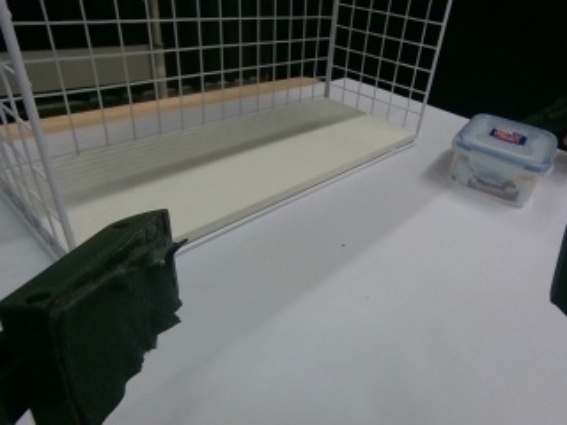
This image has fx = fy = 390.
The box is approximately 89 mm in width.
